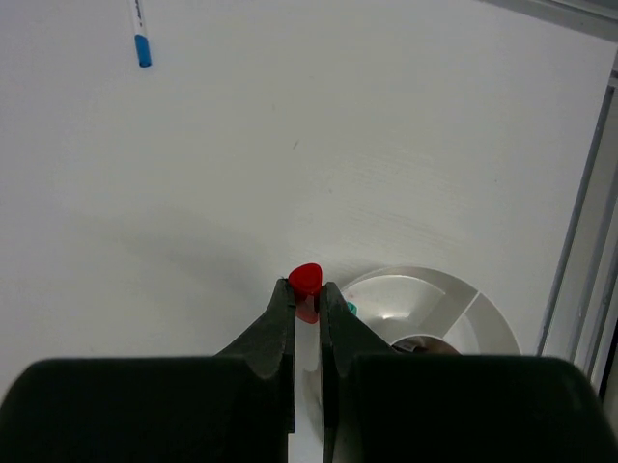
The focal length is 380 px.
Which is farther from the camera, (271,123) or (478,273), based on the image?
(271,123)

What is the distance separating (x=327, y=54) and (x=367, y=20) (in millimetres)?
56

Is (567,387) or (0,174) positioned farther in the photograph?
(0,174)

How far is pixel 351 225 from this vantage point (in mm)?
357

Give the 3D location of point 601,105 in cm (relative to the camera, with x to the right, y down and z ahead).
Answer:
(28.0, -12.8, 36.9)

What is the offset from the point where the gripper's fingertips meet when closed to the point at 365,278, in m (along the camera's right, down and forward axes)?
(0.044, 0.014, 0.168)

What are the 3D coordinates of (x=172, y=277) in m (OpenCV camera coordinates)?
(-0.134, 0.038, 0.354)

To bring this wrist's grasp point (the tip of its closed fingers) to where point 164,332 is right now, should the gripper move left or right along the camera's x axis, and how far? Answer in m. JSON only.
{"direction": "left", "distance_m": 0.136}

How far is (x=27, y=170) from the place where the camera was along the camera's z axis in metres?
0.374

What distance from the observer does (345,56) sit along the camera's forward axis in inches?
15.11

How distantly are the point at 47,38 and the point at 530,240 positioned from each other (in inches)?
20.84

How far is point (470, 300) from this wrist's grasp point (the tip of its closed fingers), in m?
0.148

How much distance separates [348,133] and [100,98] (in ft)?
0.836

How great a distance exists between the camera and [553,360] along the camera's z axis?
35mm

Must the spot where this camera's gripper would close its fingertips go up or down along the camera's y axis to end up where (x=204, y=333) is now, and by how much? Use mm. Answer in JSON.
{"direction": "down", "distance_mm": 67}

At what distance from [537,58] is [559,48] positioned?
2.5 centimetres

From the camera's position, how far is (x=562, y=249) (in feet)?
1.158

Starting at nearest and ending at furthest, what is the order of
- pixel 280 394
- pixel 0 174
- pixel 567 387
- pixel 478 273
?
pixel 567 387, pixel 280 394, pixel 478 273, pixel 0 174

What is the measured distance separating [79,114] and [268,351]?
0.406 m

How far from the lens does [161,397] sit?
0.032 m

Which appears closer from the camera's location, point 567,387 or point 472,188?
point 567,387

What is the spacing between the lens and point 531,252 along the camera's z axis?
1.143 feet

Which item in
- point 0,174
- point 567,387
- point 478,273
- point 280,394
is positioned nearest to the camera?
point 567,387

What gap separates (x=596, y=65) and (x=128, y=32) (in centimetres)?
47.9

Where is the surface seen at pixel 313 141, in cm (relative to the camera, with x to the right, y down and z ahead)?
(-0.3, -9.3, 37.1)

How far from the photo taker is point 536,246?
13.74 inches

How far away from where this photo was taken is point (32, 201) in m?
0.369
